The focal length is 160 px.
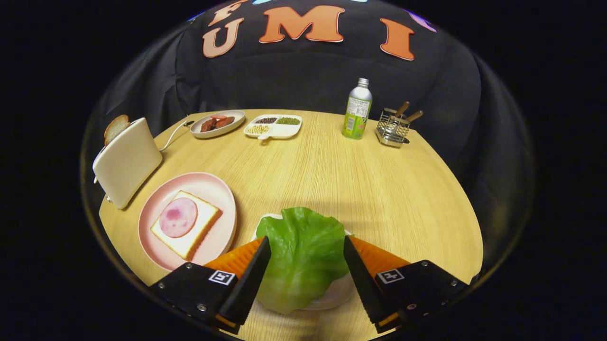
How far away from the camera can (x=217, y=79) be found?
1.915ft

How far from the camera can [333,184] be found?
27.3 cm

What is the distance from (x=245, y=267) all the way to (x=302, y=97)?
0.711 metres

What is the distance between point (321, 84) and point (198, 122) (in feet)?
1.721

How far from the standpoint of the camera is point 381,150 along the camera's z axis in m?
0.368

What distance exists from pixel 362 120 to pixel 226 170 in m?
0.345

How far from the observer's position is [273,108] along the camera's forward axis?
676 millimetres

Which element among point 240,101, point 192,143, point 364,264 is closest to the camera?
point 364,264

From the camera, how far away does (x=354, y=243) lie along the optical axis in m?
0.123

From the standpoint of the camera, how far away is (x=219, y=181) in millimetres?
222

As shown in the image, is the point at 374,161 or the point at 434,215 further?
the point at 374,161

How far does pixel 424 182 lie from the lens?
28.4cm

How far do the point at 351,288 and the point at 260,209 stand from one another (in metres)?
0.180

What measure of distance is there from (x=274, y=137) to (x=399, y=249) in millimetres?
384

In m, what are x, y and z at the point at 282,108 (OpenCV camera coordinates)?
(-0.123, -0.372, 0.670)

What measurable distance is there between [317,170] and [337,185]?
57mm

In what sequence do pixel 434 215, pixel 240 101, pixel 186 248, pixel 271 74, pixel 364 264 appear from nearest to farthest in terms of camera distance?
pixel 364 264, pixel 186 248, pixel 434 215, pixel 271 74, pixel 240 101

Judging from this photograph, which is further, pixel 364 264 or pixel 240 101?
pixel 240 101

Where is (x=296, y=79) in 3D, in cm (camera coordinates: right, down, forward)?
(-5.2, -48.2, 54.6)

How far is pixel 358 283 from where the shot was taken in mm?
79

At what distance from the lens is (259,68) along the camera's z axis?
52.2 centimetres

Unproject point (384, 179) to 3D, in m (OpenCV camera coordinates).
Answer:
(0.154, 0.006, 0.290)

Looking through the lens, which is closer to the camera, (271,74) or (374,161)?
(374,161)
